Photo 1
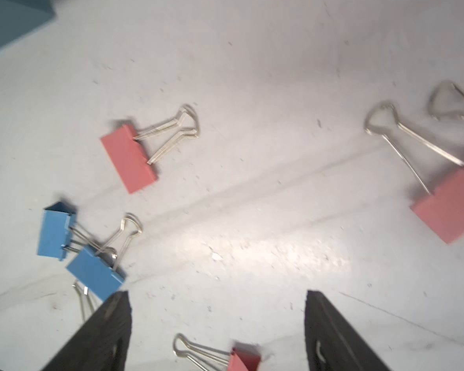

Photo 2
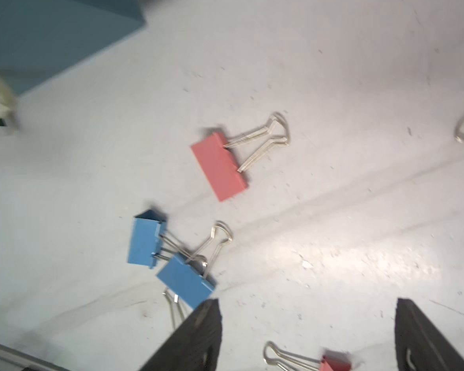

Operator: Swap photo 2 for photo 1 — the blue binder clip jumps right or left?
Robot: Left
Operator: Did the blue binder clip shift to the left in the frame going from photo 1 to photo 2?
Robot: No
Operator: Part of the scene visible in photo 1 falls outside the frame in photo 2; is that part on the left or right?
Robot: Right
